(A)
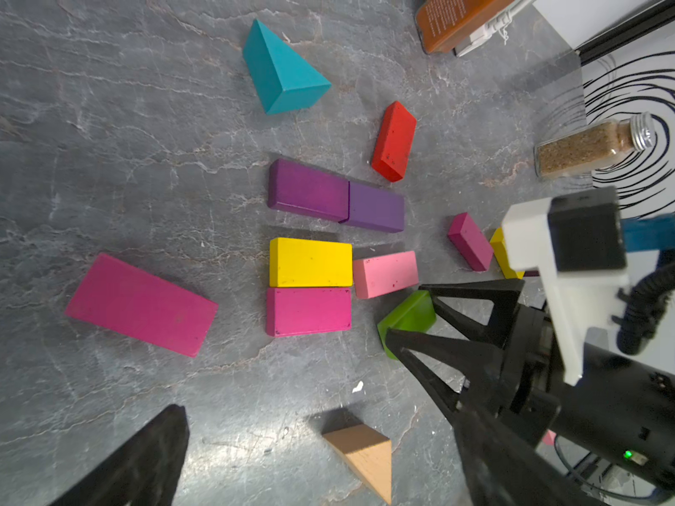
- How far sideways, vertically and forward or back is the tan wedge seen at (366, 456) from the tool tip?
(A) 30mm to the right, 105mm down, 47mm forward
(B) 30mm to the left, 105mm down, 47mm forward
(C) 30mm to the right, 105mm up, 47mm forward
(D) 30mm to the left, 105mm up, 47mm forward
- A
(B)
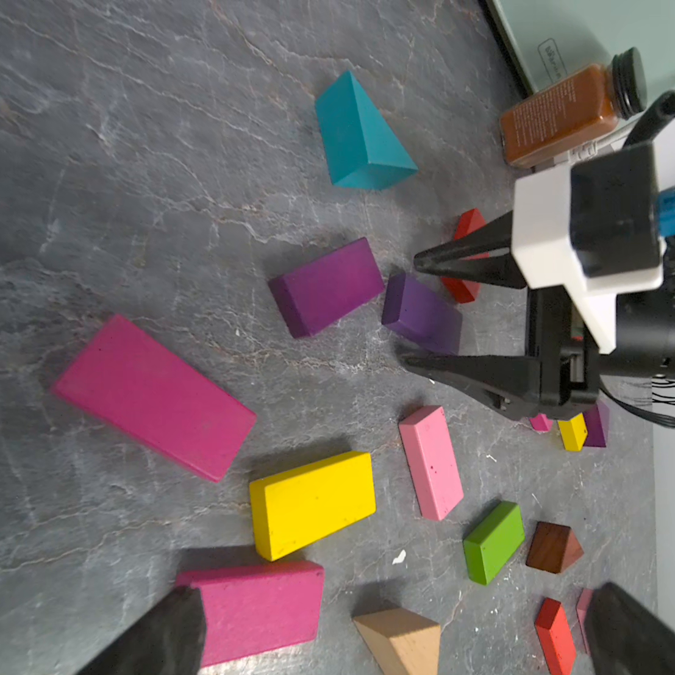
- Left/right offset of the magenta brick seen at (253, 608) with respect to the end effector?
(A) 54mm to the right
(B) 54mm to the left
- B
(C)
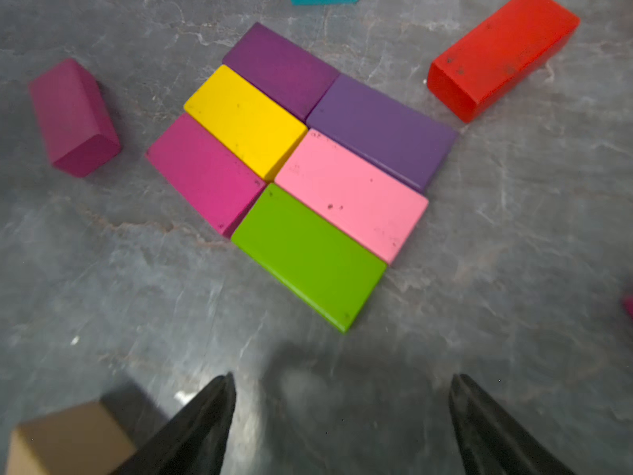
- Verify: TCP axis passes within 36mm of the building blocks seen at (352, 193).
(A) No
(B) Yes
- A
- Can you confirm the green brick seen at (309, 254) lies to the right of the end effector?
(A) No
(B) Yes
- A
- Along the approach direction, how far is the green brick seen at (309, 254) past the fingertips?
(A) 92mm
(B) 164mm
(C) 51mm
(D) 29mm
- D
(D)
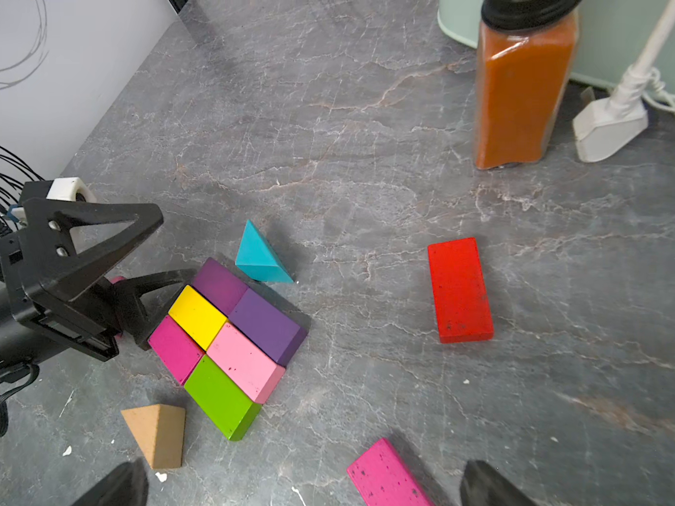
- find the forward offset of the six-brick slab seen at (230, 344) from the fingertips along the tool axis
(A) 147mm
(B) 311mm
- A
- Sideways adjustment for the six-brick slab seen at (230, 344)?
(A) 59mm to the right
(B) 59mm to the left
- B
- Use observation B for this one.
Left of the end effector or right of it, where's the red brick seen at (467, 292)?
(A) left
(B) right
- B
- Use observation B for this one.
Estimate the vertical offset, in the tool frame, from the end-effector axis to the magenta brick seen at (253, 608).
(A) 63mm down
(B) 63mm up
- A
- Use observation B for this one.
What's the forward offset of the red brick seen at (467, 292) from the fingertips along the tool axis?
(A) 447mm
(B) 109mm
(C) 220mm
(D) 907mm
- C
